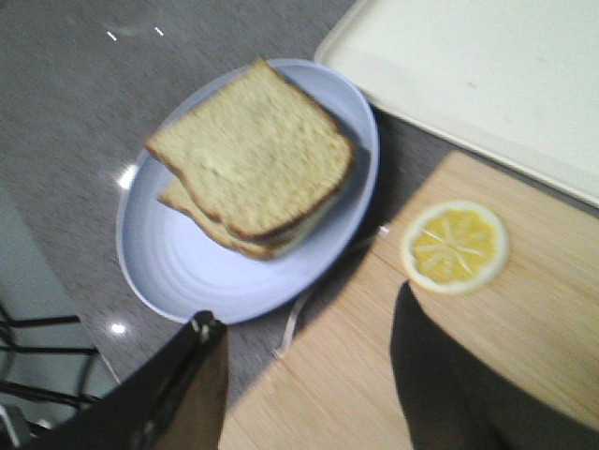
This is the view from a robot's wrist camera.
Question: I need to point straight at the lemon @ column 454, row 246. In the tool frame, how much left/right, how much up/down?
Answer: 87 millimeters to the right, 40 millimeters down.

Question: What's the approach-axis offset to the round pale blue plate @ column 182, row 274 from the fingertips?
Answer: About 223 millimeters.

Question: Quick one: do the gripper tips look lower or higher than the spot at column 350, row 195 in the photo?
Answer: Lower.

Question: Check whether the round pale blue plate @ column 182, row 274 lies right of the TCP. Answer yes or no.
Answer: No.

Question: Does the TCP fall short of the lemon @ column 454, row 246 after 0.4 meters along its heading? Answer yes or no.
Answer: No.

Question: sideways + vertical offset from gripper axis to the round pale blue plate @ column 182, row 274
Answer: 94 millimeters to the left, 100 millimeters down.

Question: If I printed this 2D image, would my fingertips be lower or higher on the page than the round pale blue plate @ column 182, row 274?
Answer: Lower.

